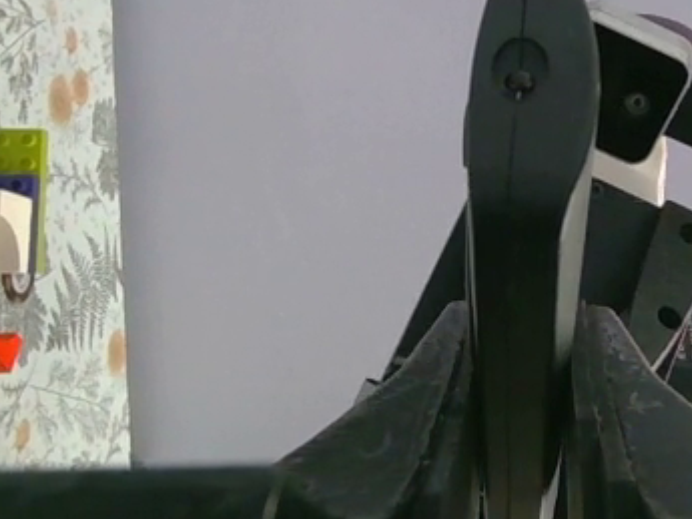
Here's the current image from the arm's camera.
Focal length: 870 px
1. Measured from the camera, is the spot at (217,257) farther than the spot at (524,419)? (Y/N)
Y
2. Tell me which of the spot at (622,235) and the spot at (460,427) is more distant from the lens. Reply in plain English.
The spot at (622,235), it's more distant.
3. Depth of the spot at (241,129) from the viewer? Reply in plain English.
It's 85.3 centimeters away.
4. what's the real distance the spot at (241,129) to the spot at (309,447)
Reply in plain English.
~78.3 centimeters
